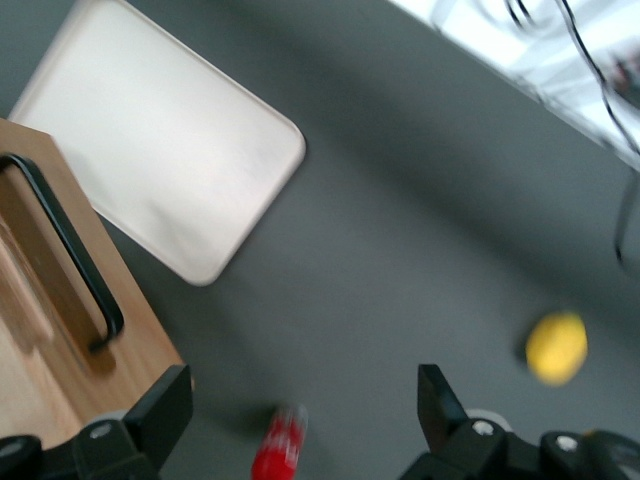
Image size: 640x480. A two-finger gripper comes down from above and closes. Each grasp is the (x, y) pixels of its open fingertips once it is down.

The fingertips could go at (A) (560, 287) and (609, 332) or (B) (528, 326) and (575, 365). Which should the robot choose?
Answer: B

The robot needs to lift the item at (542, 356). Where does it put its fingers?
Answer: [[528, 323], [578, 365]]

